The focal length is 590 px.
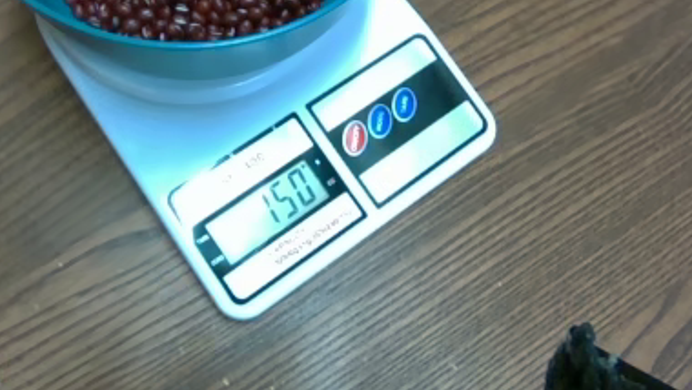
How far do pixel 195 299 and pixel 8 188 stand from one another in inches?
3.90

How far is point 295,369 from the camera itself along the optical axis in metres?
0.26

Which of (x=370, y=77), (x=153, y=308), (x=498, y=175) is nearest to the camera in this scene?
(x=153, y=308)

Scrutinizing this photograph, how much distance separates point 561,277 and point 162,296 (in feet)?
0.59

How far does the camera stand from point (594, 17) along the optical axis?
325 millimetres

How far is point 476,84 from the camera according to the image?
30.3 cm

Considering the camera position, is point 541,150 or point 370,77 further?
point 541,150

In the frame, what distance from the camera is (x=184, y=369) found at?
246mm

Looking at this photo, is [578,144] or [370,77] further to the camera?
[578,144]

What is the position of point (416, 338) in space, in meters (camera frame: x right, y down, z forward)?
(0.029, 0.062, 0.267)

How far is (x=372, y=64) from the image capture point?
27.1cm

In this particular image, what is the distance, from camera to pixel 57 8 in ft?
0.73

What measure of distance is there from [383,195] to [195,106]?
0.298ft

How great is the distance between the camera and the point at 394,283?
0.27 m

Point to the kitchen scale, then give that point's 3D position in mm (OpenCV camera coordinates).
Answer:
[421,148], at (33, -21, 272)

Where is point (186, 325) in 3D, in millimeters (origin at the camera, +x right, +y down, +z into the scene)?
(-69, 56, 251)

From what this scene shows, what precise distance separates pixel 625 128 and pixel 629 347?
0.11 meters

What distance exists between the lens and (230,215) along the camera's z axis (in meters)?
0.25
